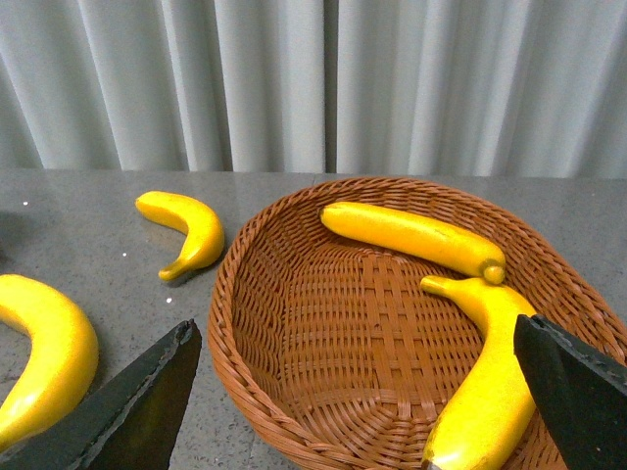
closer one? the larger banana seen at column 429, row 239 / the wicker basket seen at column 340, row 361 The wicker basket is closest.
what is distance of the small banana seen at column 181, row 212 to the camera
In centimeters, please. It's roughly 44.5cm from the lens.
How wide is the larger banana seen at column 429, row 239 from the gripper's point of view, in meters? It's about 0.039m across.
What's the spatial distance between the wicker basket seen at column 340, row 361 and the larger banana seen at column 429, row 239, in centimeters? It comes to 14.9cm.
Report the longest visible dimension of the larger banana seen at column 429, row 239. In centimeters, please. Approximately 17.4cm.
